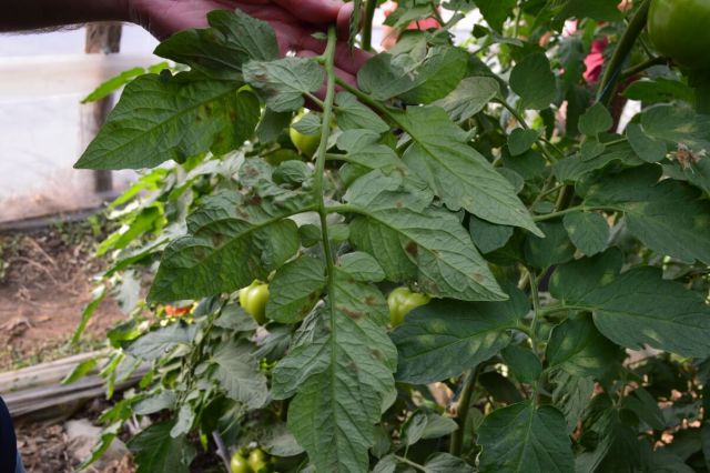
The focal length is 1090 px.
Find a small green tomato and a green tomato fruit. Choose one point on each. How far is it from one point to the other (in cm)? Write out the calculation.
Small green tomato: pixel (404, 303), depth ≈ 96.4 cm
Green tomato fruit: pixel (304, 139), depth ≈ 109.9 cm
Offset in the image plane ≈ 18.3 cm
Depth offset = 109.9 - 96.4 = 13.5 cm
Distance = √(offset in the image plane² + depth offset²) = √(18.3² + 13.5²) = 22.7 cm
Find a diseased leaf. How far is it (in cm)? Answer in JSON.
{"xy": [172, 121], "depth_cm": 73.0}
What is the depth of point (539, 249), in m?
0.788
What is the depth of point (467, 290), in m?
0.697
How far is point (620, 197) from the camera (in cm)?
78.2
